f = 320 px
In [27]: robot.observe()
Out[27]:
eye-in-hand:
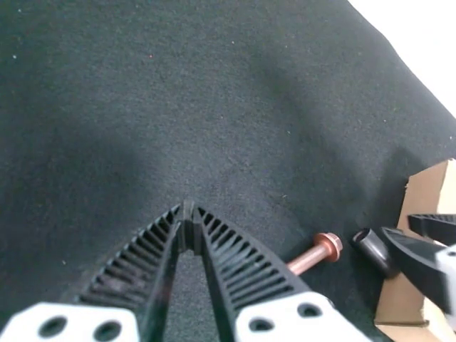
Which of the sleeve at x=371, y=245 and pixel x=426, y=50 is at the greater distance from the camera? Pixel x=426, y=50 sits farther back.
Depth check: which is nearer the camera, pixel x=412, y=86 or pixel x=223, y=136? Pixel x=223, y=136, by the look of it.
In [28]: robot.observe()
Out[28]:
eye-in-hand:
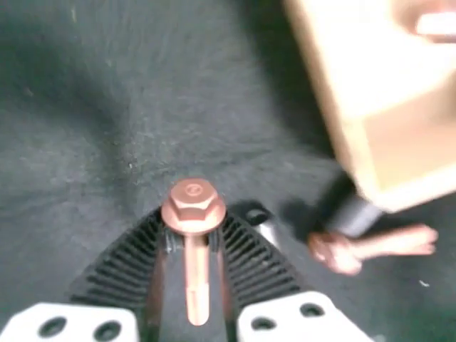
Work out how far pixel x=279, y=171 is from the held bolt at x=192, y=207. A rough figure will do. Close to 6 centimeters.
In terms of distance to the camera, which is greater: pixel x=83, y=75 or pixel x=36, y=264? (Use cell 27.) Farther: pixel x=83, y=75
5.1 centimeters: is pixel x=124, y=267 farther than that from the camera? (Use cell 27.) yep
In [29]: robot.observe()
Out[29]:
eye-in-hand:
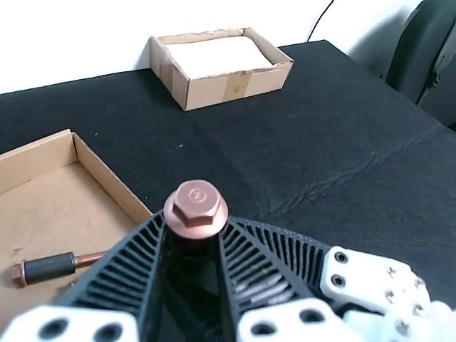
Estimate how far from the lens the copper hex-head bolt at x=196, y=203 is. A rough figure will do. Maybe 11 centimeters.
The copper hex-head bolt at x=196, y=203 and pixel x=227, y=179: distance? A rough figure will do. roughly 24 centimeters
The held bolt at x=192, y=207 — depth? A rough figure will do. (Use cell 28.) About 11 centimeters.
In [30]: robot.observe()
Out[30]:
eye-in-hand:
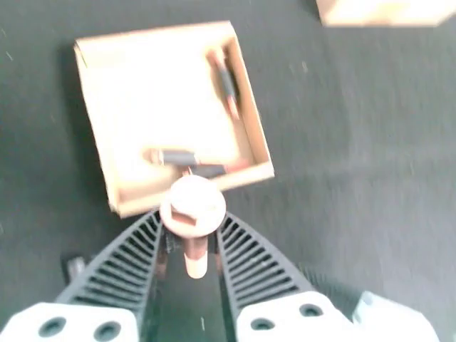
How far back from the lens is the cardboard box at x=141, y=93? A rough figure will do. It's about 35 centimeters away.
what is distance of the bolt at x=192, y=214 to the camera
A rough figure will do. Around 10 centimeters.
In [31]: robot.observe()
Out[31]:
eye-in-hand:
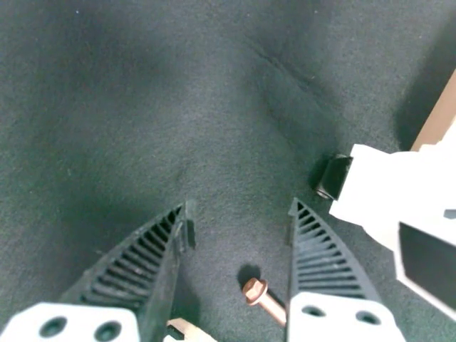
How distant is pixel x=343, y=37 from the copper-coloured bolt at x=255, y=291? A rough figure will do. I get 21 centimeters.
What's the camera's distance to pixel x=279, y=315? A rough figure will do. 22 centimeters, roughly.
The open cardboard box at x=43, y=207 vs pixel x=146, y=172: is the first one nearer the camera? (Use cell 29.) yep
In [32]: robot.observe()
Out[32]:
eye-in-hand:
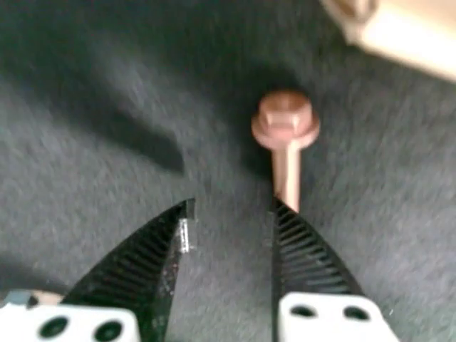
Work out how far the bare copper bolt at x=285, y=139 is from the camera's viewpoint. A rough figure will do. I'd estimate 11 centimeters.
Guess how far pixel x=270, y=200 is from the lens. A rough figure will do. That's 14 centimeters.
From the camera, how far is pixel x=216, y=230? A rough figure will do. Its depth is about 15 centimeters.
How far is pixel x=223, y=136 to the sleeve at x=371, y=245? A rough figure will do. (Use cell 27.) Straight line: 14 centimeters.
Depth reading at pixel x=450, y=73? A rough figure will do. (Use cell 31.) 27 centimeters, roughly.
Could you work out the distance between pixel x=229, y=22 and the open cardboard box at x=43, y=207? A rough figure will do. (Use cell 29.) 42 centimeters or so.
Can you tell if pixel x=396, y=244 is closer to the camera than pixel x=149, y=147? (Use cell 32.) nope
